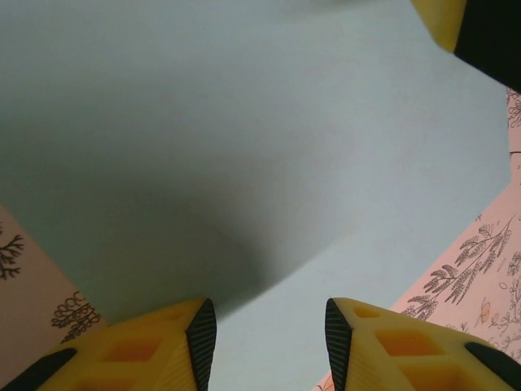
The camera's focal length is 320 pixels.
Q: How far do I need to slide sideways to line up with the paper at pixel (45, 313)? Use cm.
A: left by 5.2
